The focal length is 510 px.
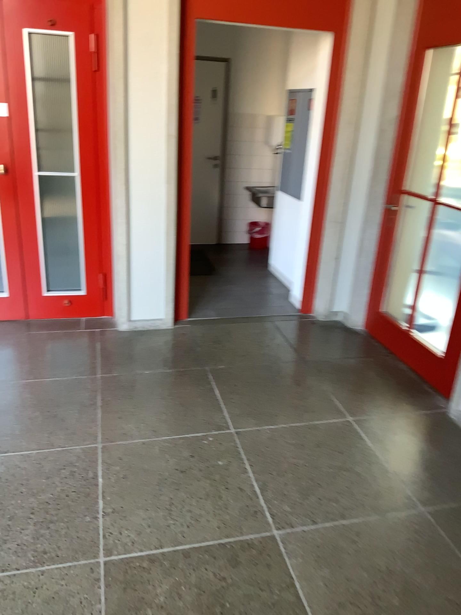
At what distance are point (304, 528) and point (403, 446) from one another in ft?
2.65

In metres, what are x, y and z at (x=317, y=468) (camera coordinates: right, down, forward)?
(0.41, 0.79, 2.41)

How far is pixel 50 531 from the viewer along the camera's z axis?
1973 millimetres

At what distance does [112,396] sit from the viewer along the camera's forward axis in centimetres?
289

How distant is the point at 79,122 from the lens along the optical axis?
3.46 meters

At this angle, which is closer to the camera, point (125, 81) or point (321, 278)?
point (125, 81)

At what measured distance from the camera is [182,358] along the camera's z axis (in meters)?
3.38

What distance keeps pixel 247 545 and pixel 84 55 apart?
3049 mm

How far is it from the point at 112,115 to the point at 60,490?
7.74 ft

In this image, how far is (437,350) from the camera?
3.19 metres

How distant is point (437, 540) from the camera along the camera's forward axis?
6.72 ft

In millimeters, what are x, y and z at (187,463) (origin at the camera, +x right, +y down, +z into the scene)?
(-198, 762, 2391)

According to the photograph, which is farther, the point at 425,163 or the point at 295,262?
the point at 295,262

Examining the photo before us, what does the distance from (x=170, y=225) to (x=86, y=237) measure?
2.09 ft

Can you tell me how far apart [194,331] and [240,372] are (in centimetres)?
66

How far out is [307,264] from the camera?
13.5 feet

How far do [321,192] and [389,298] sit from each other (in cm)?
95

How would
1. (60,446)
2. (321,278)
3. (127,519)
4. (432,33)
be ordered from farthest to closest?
(321,278) > (432,33) > (60,446) > (127,519)

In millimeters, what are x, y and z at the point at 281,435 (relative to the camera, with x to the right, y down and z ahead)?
(266, 694, 2646)

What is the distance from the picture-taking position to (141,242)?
11.8ft

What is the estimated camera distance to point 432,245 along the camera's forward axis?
10.6 feet

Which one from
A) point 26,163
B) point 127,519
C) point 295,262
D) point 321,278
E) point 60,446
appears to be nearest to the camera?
point 127,519

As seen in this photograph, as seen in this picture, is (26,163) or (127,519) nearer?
(127,519)
